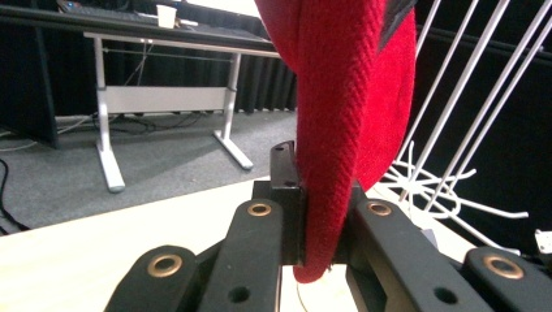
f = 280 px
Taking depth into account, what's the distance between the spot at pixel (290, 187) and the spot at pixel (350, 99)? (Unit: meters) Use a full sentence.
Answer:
The segment joining the spot at pixel (290, 187) and the spot at pixel (350, 99) has a length of 0.03 metres.
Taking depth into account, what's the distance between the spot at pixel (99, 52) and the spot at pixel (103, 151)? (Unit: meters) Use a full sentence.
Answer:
The segment joining the spot at pixel (99, 52) and the spot at pixel (103, 151) has a length of 0.54 metres.
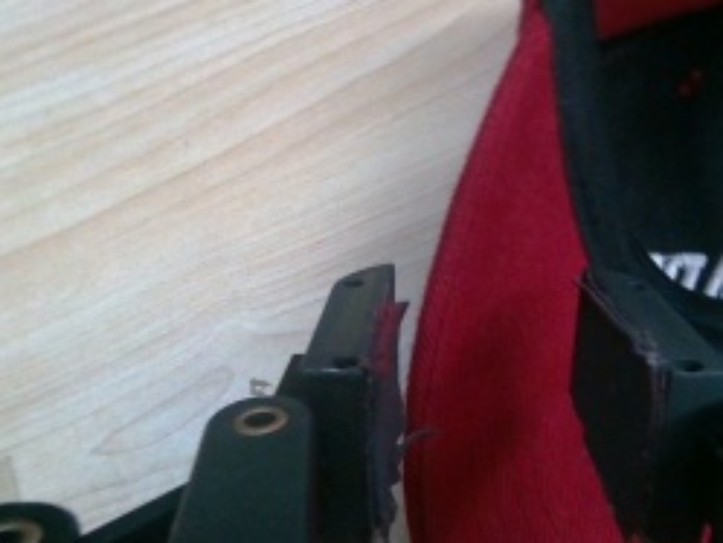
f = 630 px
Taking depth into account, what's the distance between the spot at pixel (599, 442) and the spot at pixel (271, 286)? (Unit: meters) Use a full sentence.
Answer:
The segment joining the spot at pixel (599, 442) and the spot at pixel (271, 286) has a length of 0.10 metres.
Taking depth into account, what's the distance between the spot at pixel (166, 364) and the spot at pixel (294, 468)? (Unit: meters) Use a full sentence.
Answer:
The segment joining the spot at pixel (166, 364) and the spot at pixel (294, 468) has a length of 0.11 metres.
